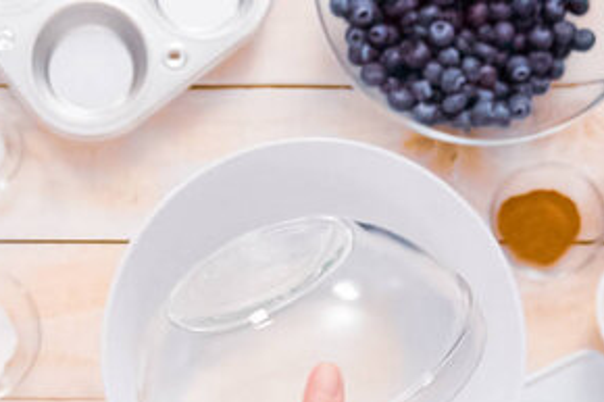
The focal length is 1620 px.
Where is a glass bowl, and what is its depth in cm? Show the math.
Pixel: (305, 325)
Opposite edges: (146, 367), (475, 309)
Size in the image = √((475 − 146)² + (367 − 309)²) = 334 px
Physical size ≈ 16.4 cm
Depth = focal length × physical size / size in the image = 1620 × 16.4 / 334 = 79.5 cm
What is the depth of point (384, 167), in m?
0.887
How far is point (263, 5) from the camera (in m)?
0.952
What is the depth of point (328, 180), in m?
0.901
